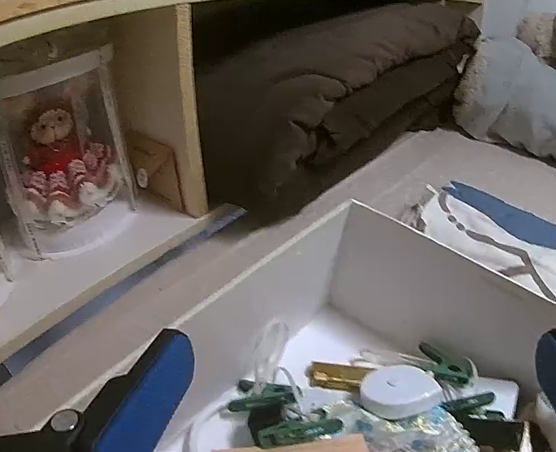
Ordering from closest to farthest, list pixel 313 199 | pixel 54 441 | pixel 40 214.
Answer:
pixel 54 441
pixel 40 214
pixel 313 199

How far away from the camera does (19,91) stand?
0.335m

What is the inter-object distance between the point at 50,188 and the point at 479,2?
1157 mm

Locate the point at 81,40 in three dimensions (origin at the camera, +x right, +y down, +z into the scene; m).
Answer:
(-0.221, -0.192, 0.373)

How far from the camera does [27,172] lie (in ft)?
1.396

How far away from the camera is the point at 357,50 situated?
0.494m

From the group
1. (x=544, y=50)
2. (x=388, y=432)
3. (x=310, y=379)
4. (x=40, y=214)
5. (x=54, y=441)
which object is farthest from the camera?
(x=544, y=50)

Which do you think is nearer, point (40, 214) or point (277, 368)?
point (277, 368)

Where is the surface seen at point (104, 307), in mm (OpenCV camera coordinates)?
(-189, 85, 407)

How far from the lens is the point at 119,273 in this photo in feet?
1.363

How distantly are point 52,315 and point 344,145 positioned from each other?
404 mm

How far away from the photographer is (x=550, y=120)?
2.102 ft

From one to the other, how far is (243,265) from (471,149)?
53.4 centimetres

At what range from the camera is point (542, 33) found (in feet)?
2.232

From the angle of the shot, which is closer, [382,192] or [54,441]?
[54,441]

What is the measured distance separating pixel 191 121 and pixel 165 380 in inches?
14.44

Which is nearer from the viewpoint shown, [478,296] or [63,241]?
[478,296]

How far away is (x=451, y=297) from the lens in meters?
0.278

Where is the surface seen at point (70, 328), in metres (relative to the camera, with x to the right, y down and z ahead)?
(-0.221, 0.105, 0.381)

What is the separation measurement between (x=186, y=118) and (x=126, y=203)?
0.150 meters

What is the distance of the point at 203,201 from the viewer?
18.97 inches

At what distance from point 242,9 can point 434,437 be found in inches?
26.75

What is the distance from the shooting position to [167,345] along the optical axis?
10.0 centimetres
